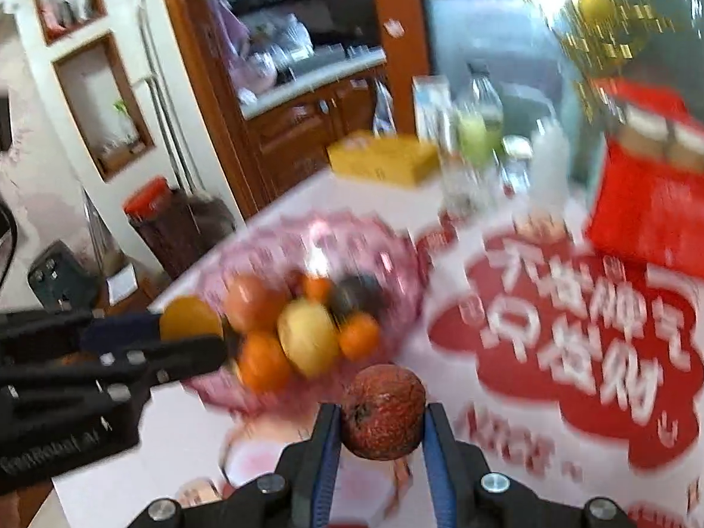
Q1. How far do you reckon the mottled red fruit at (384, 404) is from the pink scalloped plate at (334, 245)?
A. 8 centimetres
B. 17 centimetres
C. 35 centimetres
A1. C

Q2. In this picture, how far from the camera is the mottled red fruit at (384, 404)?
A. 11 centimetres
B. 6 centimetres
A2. A

